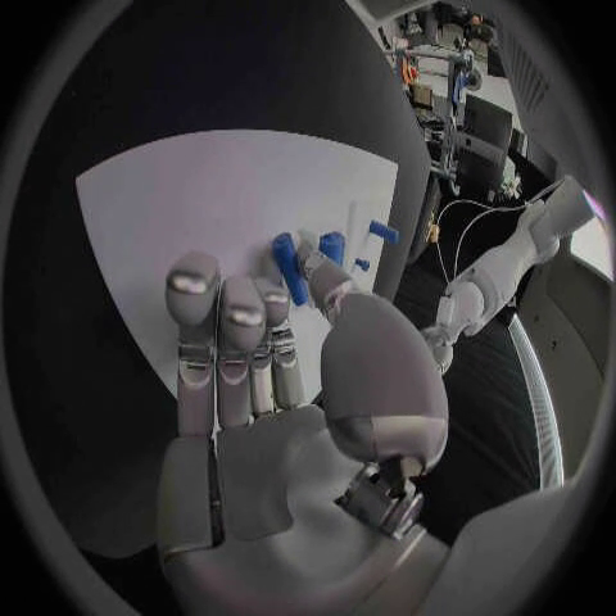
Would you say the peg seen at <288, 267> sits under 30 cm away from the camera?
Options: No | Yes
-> Yes
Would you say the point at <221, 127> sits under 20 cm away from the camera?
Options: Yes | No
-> Yes
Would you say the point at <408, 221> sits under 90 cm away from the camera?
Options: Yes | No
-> Yes
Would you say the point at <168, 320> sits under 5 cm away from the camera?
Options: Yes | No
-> No
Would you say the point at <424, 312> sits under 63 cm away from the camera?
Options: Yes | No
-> No
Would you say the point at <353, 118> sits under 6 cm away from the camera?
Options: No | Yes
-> No
